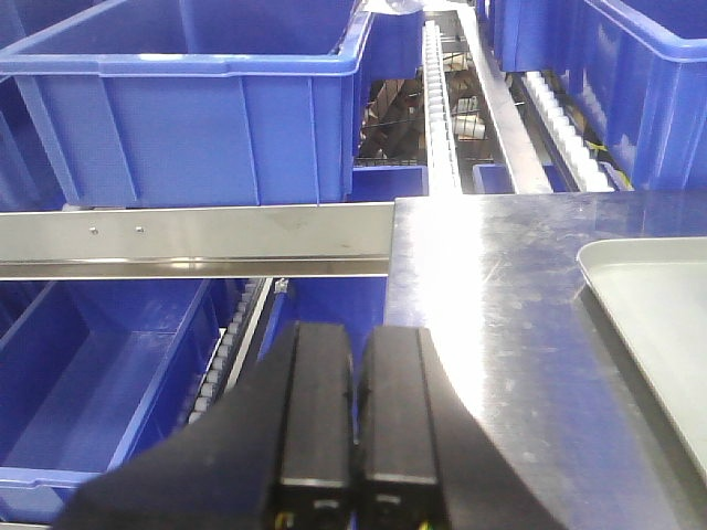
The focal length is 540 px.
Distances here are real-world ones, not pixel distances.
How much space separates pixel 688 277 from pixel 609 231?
90mm

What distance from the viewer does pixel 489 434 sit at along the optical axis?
27.9 cm

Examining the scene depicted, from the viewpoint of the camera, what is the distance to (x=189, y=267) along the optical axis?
25.65 inches

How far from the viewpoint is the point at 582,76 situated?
0.729m

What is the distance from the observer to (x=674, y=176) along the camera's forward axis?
53.2 cm

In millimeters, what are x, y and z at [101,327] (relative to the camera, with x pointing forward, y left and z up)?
(1301, 572, -211)

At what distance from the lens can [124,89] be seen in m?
0.521

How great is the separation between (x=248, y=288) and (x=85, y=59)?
90.2 centimetres

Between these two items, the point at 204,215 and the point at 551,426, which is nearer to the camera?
the point at 551,426

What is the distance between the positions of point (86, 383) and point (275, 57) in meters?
0.957

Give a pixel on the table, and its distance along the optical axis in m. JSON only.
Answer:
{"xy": [497, 286], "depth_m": 0.396}

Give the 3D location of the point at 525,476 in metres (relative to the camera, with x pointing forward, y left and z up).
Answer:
(0.256, -0.086, -0.111)

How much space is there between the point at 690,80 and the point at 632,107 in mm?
76

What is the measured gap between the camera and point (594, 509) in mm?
234

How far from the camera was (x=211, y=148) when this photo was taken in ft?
1.817

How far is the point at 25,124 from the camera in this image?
62.5cm

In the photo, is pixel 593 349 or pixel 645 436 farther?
pixel 593 349

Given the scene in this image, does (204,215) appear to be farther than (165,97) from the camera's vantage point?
Yes
